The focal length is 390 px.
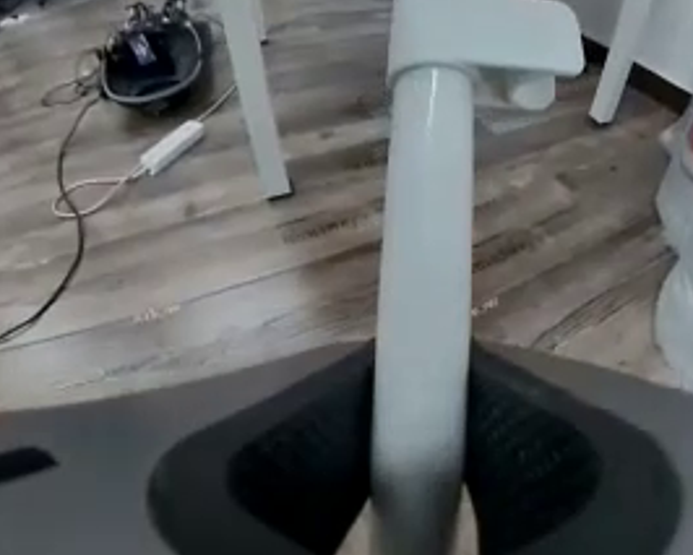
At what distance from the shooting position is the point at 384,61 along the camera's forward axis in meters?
1.151

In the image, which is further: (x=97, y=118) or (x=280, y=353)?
(x=97, y=118)

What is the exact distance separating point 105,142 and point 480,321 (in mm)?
1018

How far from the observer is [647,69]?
87.9cm

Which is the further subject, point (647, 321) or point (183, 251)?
point (183, 251)

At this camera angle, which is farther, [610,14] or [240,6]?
[610,14]

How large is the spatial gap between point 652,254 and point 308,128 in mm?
824

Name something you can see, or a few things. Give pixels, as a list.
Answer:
- white shaft (425, 251)

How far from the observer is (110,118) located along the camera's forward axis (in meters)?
1.042

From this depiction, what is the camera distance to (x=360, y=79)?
107.6 cm

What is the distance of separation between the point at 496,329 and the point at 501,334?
12 mm

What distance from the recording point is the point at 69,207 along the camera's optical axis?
82.9cm

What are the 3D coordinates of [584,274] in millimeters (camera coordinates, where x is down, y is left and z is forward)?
(16, -407, 616)

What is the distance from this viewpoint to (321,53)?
1207 millimetres

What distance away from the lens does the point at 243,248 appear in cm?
73.2

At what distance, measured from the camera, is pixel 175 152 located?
35.34 inches

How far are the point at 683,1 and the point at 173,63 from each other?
161.4 cm

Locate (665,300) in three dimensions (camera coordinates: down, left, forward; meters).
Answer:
(0.069, -0.483, 0.504)
